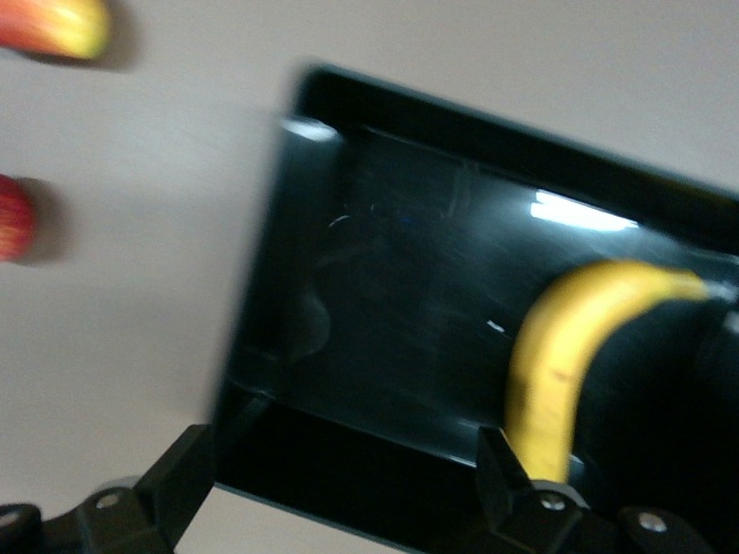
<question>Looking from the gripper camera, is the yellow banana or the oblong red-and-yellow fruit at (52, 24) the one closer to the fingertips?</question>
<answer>yellow banana</answer>
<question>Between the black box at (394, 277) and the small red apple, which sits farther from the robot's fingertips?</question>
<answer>small red apple</answer>
